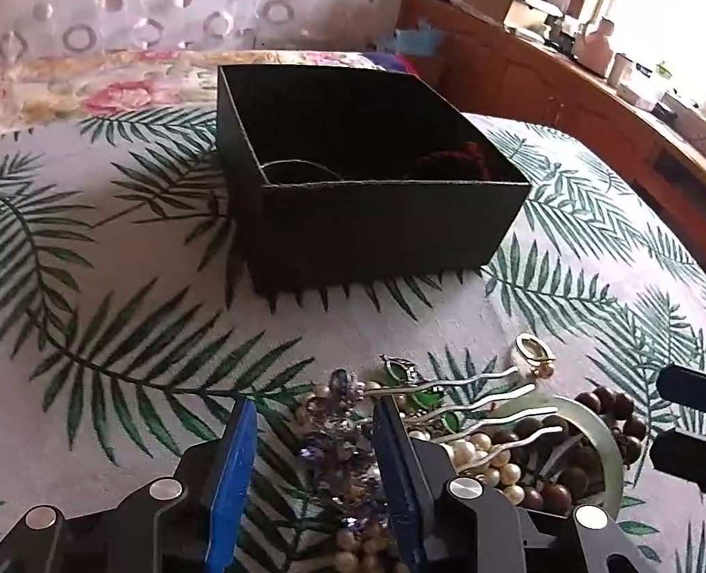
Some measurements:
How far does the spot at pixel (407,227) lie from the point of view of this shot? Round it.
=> About 7 in.
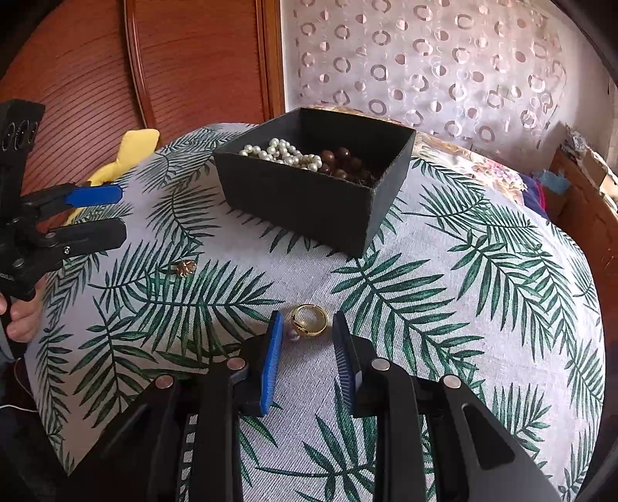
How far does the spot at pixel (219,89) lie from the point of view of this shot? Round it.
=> About 33 in.
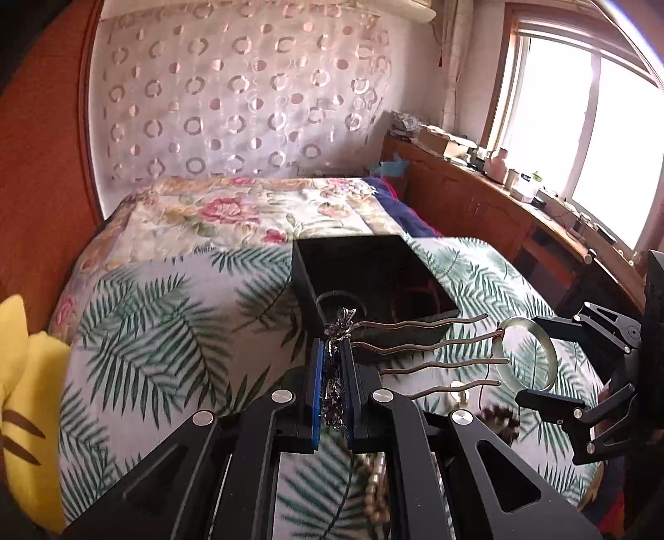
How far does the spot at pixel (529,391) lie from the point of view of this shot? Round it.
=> About 5 in.
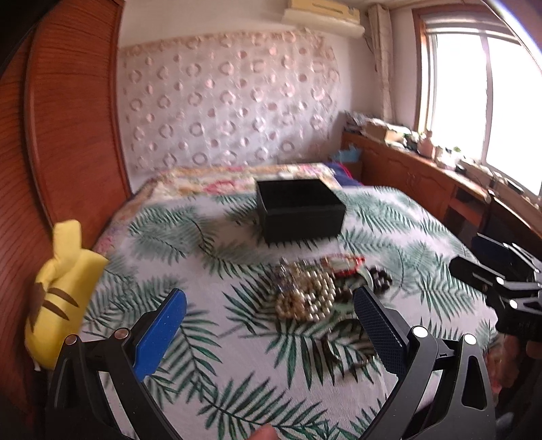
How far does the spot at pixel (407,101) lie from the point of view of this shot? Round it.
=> About 57 in.
